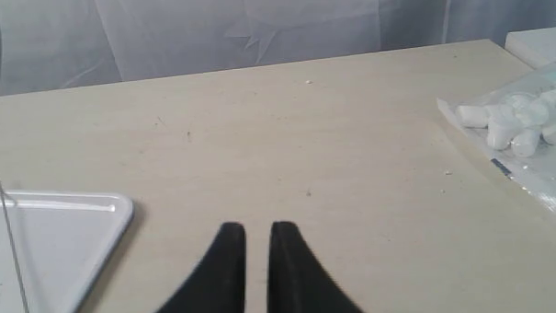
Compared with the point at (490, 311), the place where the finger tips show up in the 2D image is higher.
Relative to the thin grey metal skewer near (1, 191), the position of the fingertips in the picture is lower.
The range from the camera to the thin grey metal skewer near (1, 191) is 468 millimetres.
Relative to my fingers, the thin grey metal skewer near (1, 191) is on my left.
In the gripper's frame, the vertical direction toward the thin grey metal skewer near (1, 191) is down.
